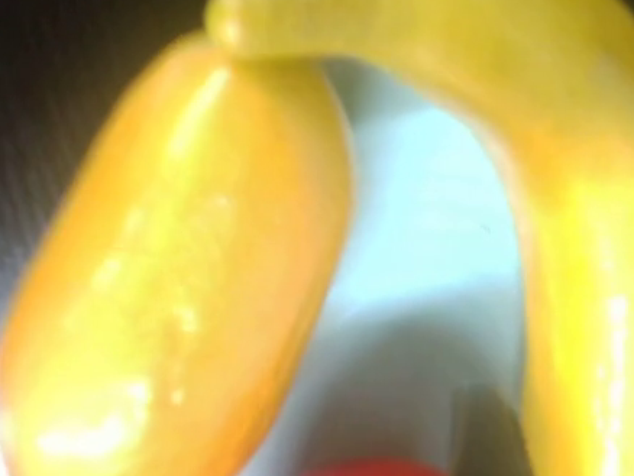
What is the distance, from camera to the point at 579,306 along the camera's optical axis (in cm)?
17.0

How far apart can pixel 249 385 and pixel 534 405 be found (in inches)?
2.44

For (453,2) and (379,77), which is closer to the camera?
(453,2)

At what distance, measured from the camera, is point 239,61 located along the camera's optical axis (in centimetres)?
15.0

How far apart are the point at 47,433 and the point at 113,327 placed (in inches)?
0.92

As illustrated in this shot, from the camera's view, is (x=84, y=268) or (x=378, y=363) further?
(x=378, y=363)

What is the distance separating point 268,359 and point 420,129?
0.223 feet

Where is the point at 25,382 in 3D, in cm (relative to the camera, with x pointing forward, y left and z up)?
(15.9, 5.2, -2.6)

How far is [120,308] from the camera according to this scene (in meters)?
0.154

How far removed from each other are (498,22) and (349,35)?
0.026 metres

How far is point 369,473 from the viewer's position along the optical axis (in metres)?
0.189

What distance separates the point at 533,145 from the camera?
0.536 feet

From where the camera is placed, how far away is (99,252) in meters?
0.155

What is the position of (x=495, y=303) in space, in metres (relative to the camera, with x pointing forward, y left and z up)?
(0.212, -0.044, -0.016)

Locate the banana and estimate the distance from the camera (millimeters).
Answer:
(591, 211), 164 millimeters

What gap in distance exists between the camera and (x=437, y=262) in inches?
8.26

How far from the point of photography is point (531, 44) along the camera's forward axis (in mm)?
154
